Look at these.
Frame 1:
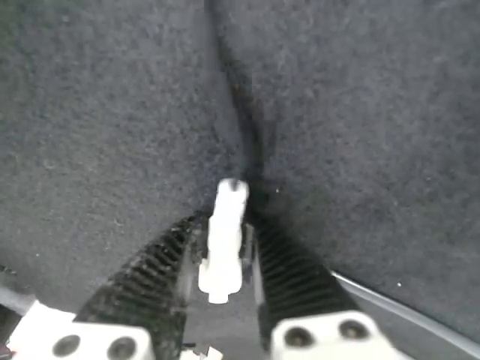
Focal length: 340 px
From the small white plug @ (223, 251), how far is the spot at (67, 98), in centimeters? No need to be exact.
7 cm.

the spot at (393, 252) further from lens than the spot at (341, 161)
Yep.

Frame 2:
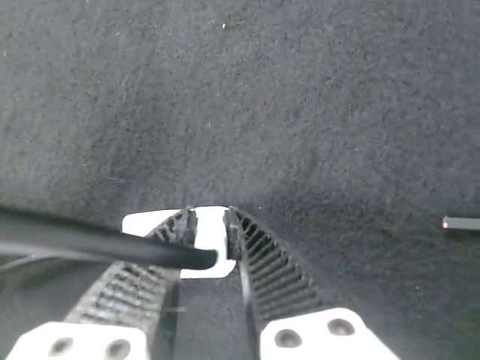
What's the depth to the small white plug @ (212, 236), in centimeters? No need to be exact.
12 cm.

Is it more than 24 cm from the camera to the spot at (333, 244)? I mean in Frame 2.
Nope.

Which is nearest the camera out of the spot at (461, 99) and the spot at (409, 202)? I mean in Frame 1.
The spot at (461, 99).

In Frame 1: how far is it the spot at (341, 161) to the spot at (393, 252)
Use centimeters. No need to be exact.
4 cm.

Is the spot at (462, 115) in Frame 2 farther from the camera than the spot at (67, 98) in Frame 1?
Yep.

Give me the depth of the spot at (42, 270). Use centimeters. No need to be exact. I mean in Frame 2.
18 cm.

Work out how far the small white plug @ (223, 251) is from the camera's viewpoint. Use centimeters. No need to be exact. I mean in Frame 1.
11 cm.

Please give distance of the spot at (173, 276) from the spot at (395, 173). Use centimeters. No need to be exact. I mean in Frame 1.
7 cm.

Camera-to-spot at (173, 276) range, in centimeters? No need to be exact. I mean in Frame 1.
10 cm.

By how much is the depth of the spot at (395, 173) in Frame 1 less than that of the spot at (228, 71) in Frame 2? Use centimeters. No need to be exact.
7 cm.

